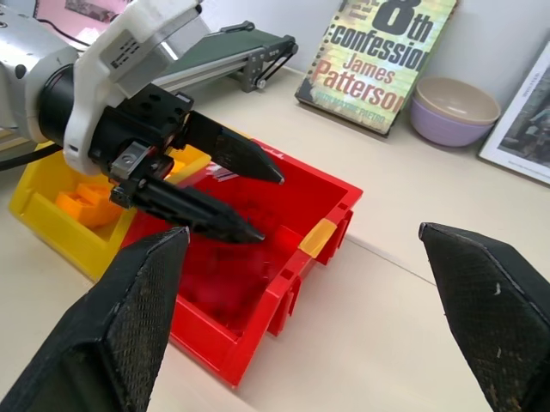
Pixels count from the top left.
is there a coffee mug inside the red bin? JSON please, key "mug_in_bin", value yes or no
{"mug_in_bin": "no"}

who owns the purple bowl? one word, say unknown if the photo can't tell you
Unknown

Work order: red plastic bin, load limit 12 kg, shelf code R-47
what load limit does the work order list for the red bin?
The work order lists a load limit of 12 kg.

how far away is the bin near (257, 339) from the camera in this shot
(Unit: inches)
8.0 in

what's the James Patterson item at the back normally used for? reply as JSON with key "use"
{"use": "reading"}

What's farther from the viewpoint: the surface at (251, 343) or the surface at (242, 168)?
the surface at (242, 168)

